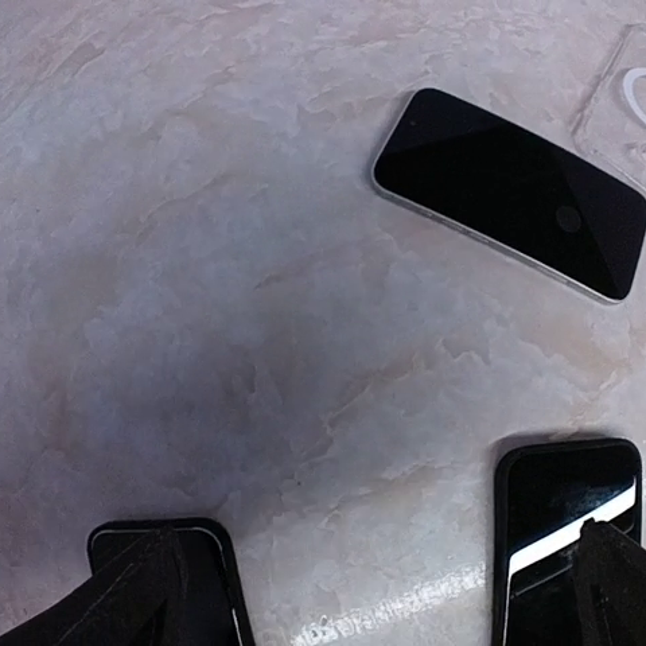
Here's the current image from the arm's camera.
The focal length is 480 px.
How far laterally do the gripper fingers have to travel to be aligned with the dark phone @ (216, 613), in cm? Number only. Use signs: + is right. -7.2
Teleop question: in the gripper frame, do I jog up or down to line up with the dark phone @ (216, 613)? down
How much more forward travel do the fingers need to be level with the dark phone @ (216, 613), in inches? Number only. 1.7
